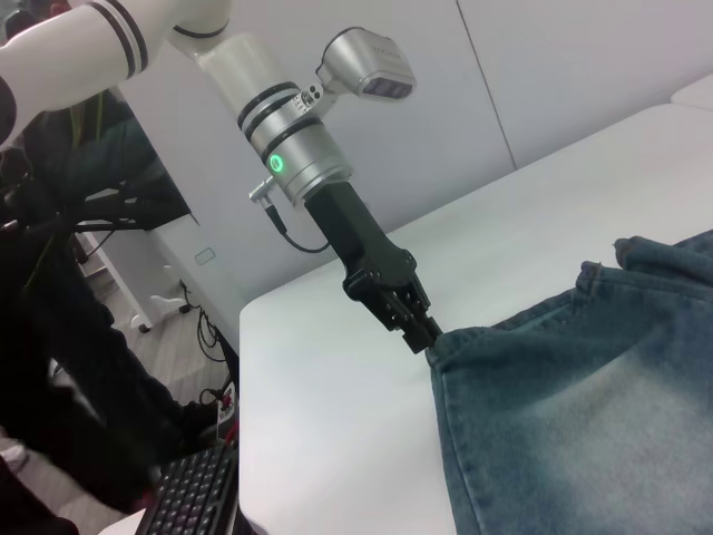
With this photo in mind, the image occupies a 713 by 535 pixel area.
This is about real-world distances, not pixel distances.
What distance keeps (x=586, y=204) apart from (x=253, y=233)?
40.2 centimetres

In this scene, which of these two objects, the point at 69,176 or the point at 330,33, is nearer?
the point at 330,33

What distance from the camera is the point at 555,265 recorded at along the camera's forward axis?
1.996 ft

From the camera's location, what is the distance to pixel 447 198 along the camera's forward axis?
2.914 ft

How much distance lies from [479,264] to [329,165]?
0.254 metres

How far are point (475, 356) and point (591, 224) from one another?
0.701ft

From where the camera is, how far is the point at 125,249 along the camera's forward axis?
267.7 cm

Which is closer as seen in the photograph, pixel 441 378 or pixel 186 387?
pixel 441 378

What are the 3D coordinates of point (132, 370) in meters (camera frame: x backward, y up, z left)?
(-1.559, -0.233, 0.532)

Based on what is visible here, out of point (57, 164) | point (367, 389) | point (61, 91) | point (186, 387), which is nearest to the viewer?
point (61, 91)

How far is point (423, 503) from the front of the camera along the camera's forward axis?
420 mm

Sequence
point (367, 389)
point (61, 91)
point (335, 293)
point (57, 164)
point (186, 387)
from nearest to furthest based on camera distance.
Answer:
point (61, 91)
point (367, 389)
point (335, 293)
point (57, 164)
point (186, 387)

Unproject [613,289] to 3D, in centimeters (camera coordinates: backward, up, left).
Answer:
(-52.8, -1.6, -19.4)

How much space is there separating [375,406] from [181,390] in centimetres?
184.1

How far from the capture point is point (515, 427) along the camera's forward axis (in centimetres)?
44.4

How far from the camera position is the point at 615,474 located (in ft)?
1.241

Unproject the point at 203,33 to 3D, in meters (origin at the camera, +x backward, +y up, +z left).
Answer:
(-0.507, 0.175, 0.120)

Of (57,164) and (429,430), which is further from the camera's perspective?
(57,164)

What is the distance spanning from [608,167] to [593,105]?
163 millimetres

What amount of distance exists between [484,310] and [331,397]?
0.503 feet

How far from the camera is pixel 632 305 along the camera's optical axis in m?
0.501

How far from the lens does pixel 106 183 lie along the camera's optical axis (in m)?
1.268

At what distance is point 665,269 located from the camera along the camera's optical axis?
1.701 ft
